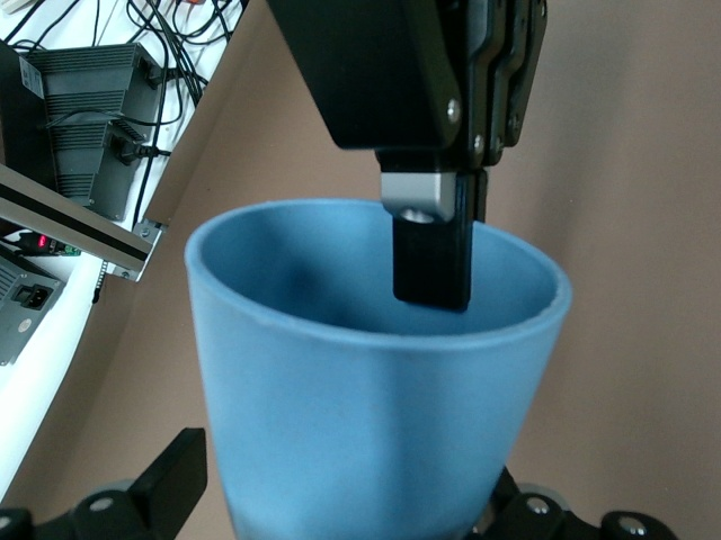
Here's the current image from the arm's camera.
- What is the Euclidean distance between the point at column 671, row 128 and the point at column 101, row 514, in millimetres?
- Around 574 millimetres
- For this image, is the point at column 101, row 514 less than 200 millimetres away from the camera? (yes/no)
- Yes
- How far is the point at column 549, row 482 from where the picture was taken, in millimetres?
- Around 410 millimetres
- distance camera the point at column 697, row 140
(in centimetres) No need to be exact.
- Around 46 centimetres
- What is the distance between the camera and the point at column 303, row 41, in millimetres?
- Around 109 millimetres
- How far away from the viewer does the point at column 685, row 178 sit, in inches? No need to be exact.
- Around 18 inches
